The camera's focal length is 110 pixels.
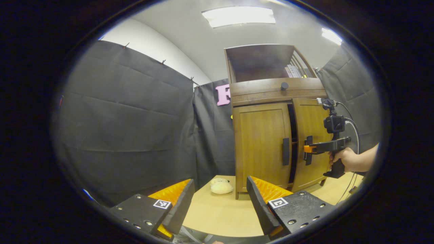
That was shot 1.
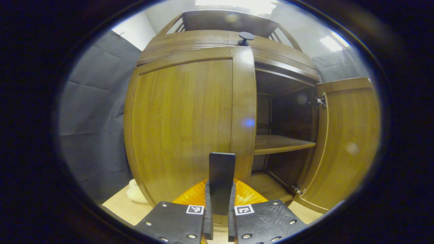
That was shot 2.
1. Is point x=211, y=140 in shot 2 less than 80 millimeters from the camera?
no
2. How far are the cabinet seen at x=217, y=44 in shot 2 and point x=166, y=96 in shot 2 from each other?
216 millimeters
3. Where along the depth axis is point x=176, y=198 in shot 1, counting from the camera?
77 millimeters
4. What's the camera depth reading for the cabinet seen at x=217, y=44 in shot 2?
226 millimeters
